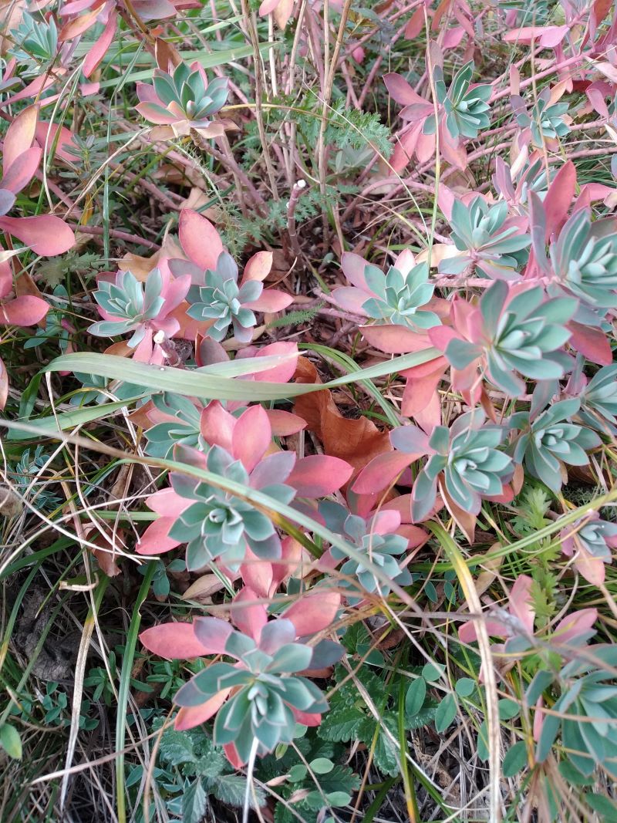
**From the camera's point of view, is the rosette of leaves at (255, 671) more than 35 cm away? (yes/no)**
no

**what depth is the pink leaf at (559, 197) at**
27.1 cm

**The surface at (589, 699) or the surface at (532, 446), farther from camera?**
the surface at (532, 446)

**distance camera the dry brown leaf at (337, 426)**
31.3 cm

